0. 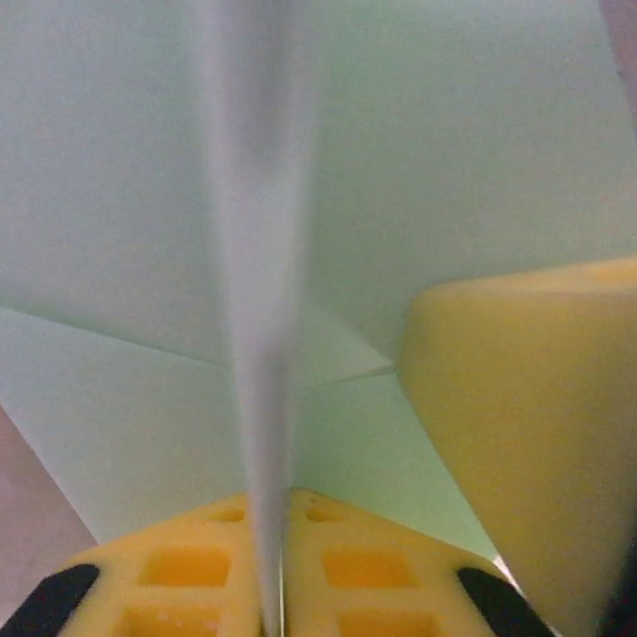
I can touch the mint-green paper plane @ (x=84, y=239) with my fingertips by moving 3 centimeters left, 5 centimeters up and 0 centimeters forward.
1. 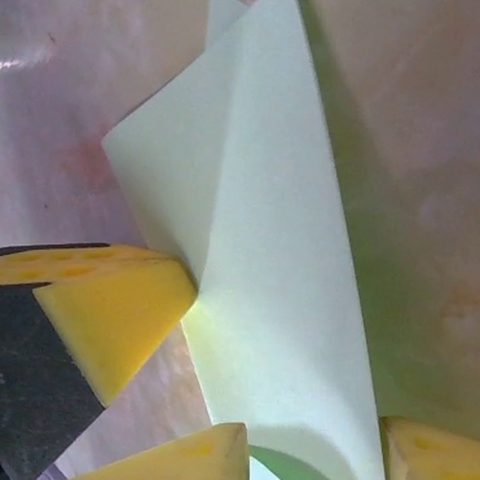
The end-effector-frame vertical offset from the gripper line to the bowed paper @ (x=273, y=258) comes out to 2 centimeters up.
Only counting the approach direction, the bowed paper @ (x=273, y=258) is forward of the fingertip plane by 3 centimeters.
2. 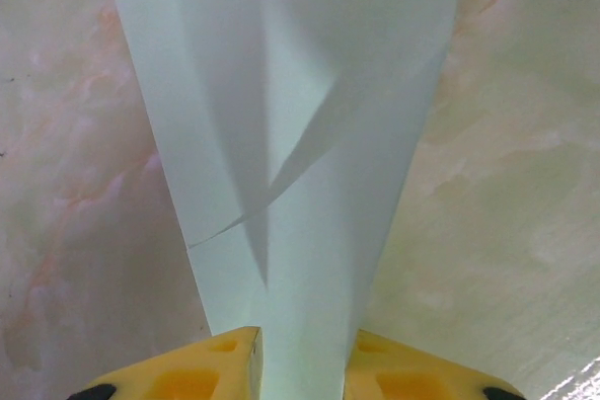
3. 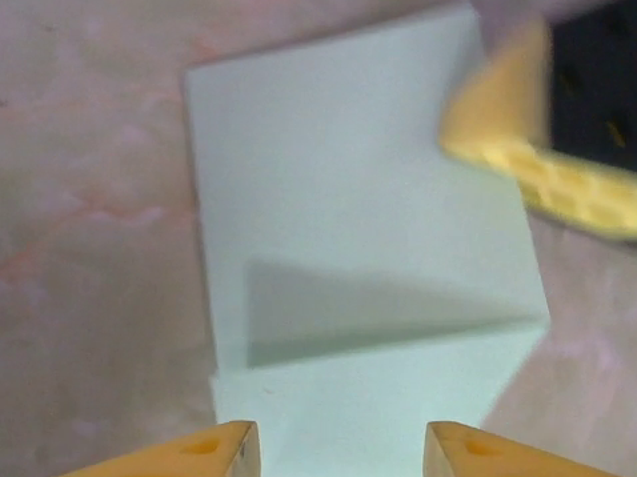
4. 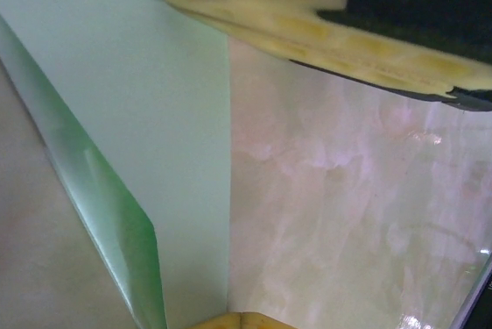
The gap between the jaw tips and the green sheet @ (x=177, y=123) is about 5 centimeters.
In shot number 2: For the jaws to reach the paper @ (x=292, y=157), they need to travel 0 centimeters left, 3 centimeters up and 4 centimeters forward.
